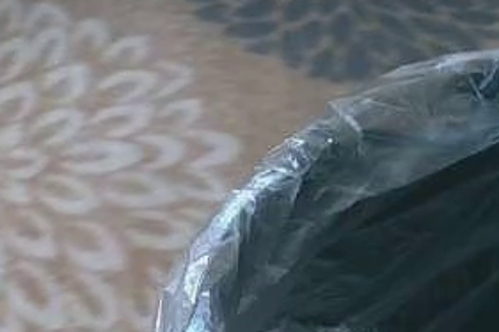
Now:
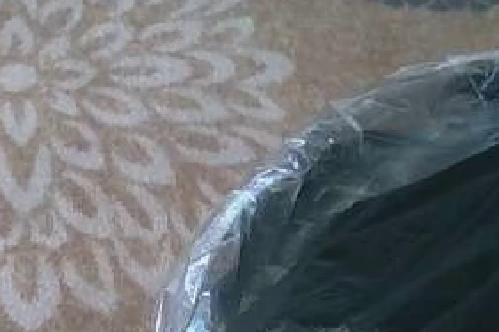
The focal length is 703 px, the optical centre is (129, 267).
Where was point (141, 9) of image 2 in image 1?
[91, 95]
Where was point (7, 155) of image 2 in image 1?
out of view
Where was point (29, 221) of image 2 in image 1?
out of view
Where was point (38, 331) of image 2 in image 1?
out of view
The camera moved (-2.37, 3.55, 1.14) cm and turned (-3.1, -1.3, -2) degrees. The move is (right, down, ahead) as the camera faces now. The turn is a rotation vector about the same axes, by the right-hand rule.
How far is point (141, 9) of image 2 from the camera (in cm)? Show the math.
Match in image 1: (91, 95)
Lens distortion: small
Corrected for the turn = (91, 95) rotated by (3.1, 1.3, 2) degrees = (113, 53)
Parallax in y = 53 − 9 = 44 px
Pixels from centre = 53 − 267 = -214 px
Depth = (focal length × move down − pixels from centre × move ahead) ÷ parallax = (703 × 3.55 − (-214) × 1.14) ÷ 44 = (2495.65 − (-243.96)) ÷ 44 = 2739.61 ÷ 44 = 62.3 cm
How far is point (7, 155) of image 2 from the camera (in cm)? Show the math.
Match in image 1: out of view, so can't triangulate
Depth by eye ≈ 52.4 cm
